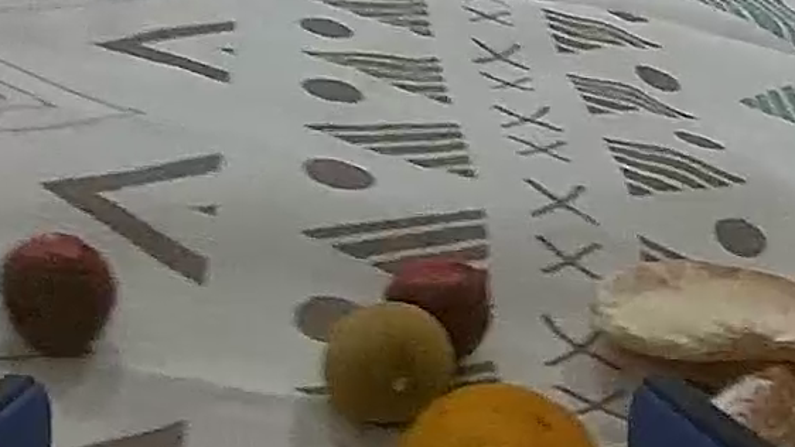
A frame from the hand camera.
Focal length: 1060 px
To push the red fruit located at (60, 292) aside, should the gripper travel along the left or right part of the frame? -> left
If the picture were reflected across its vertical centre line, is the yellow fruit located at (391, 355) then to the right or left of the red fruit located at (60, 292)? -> left
